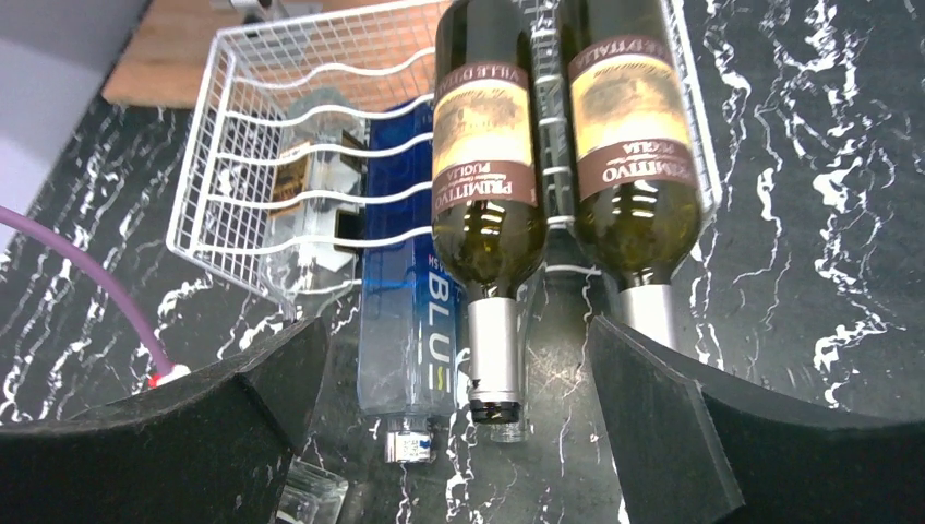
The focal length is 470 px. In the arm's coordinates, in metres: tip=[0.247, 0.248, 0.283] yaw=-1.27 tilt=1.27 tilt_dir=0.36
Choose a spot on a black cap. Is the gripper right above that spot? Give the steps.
Black cap: at (490, 412)
Where the gripper would land: (500, 385)
Gap right in the picture ≈ -0.005 m
Gap up in the picture ≈ -0.014 m
Picture right, in the arm's axes = (cos(yaw), sin(yaw)) = (cos(-1.27), sin(-1.27)) = (0.296, -0.955)
Picture up, in the arm's axes = (-sin(yaw), cos(yaw)) = (0.955, 0.296)
Move = gap right · picture right + gap up · picture up = -0.005 · (0.296, -0.955) + (-0.014) · (0.955, 0.296) = (-0.015, 0.001) m
New position = tip + move = (0.247, 0.248) + (-0.015, 0.001) = (0.232, 0.249) m
Length of the move = √((-0.015)² + 0.001²) = 0.015 m
Lined up (within 0.02 m)? 0.015 < 0.02, so yes
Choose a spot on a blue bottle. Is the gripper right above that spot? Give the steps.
Blue bottle: at (406, 370)
Where the gripper would land: (500, 385)
Gap right in the picture ≈ -0.075 m
Gap up in the picture ≈ 0.024 m
Picture right, in the arm's axes = (cos(yaw), sin(yaw)) = (cos(-1.27), sin(-1.27)) = (0.296, -0.955)
Picture up, in the arm's axes = (-sin(yaw), cos(yaw)) = (0.955, 0.296)
Move = gap right · picture right + gap up · picture up = -0.075 · (0.296, -0.955) + 0.024 · (0.955, 0.296) = (0.001, 0.079) m
New position = tip + move = (0.247, 0.248) + (0.001, 0.079) = (0.248, 0.327) m
Length of the move = √(0.001² + 0.079²) = 0.079 m
Lined up (within 0.02 m)? 0.079 ≥ 0.02, so no
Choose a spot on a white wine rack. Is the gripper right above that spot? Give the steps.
White wine rack: at (355, 49)
Where the gripper would land: (500, 385)
Gap right in the picture ≈ -0.142 m
Gap up in the picture ≈ 0.352 m
Picture right, in the arm's axes = (cos(yaw), sin(yaw)) = (cos(-1.27), sin(-1.27)) = (0.296, -0.955)
Picture up, in the arm's axes = (-sin(yaw), cos(yaw)) = (0.955, 0.296)
Move = gap right · picture right + gap up · picture up = -0.142 · (0.296, -0.955) + 0.352 · (0.955, 0.296) = (0.294, 0.240) m
New position = tip + move = (0.247, 0.248) + (0.294, 0.240) = (0.541, 0.488) m
Length of the move = √(0.294² + 0.240²) = 0.380 m
Lined up (within 0.02 m)? 0.380 ≥ 0.02, so no
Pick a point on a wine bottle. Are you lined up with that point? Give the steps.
Wine bottle: at (487, 204)
Where the gripper would land: (500, 385)
Gap right in the picture ≈ 0.000 m
Gap up in the picture ≈ 0.098 m
Picture right, in the arm's axes = (cos(yaw), sin(yaw)) = (cos(-1.27), sin(-1.27)) = (0.296, -0.955)
Picture up, in the arm's axes = (-sin(yaw), cos(yaw)) = (0.955, 0.296)
Move = gap right · picture right + gap up · picture up = 0.000 · (0.296, -0.955) + 0.098 · (0.955, 0.296) = (0.094, 0.029) m
New position = tip + move = (0.247, 0.248) + (0.094, 0.029) = (0.341, 0.277) m
Length of the move = √(0.094² + 0.029²) = 0.098 m
Lined up (within 0.02 m)? 0.098 ≥ 0.02, so no
